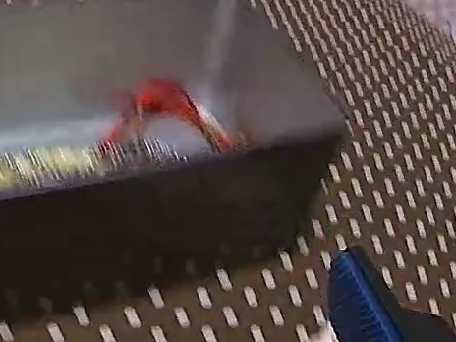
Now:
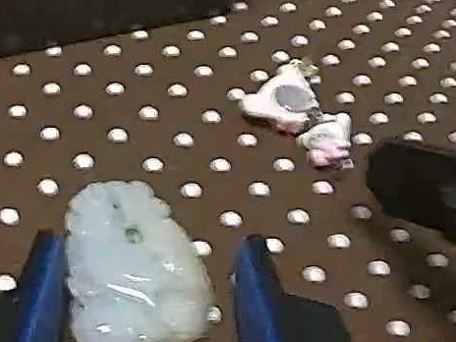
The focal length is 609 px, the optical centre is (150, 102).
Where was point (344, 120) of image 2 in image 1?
out of view
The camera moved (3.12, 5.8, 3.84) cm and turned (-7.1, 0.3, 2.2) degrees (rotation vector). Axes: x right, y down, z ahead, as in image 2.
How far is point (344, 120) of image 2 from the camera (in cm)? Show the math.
Same point in image 1: out of view, so can't triangulate
Estimated depth: about 15.3 cm
